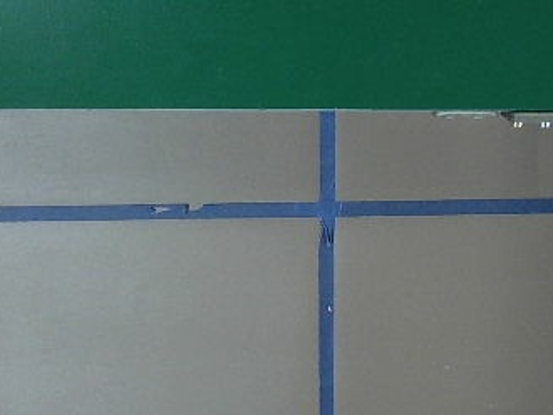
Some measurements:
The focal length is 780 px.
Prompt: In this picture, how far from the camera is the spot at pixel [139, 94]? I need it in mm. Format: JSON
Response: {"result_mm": 403}

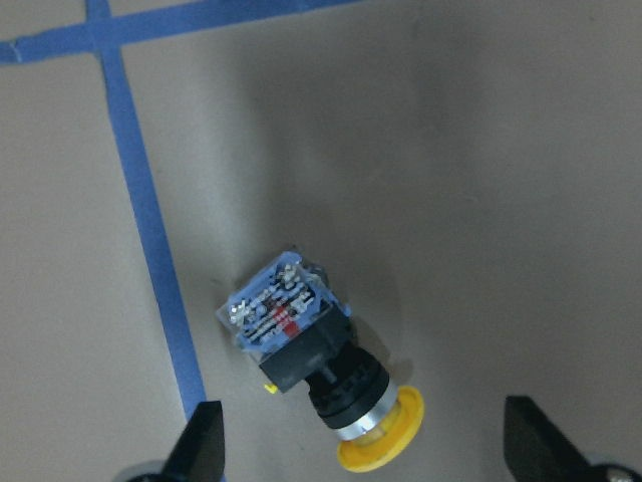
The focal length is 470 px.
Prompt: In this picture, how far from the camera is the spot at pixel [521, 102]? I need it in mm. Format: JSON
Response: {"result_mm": 178}

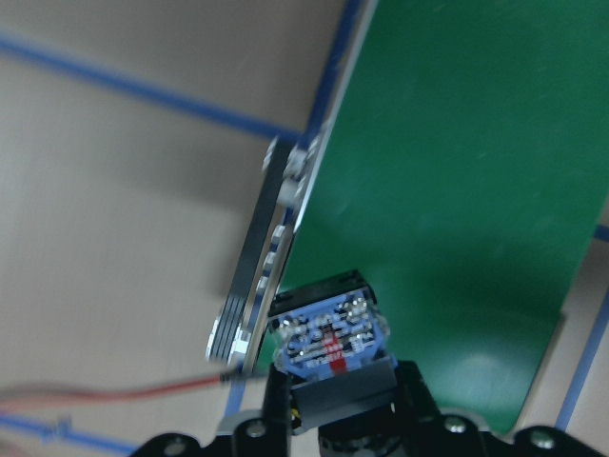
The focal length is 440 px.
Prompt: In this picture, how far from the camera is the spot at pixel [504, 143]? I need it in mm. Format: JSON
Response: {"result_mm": 221}

